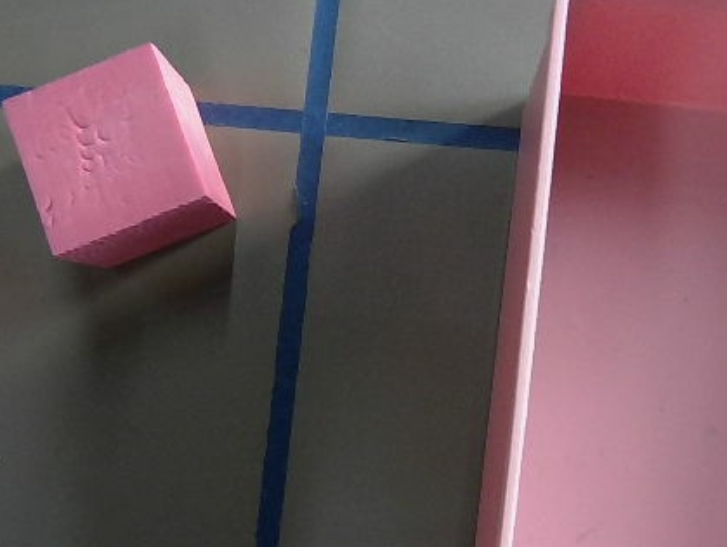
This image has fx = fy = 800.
Is point x=648, y=369 less than 20 centimetres from the camera? Yes or no?
No
is the camera less than 80 centimetres away from point x=377, y=18
Yes or no?
Yes
What's the range from the camera to point x=635, y=539?
About 32.8 centimetres
what is distance of point x=549, y=337 to the camera
About 33.4 centimetres
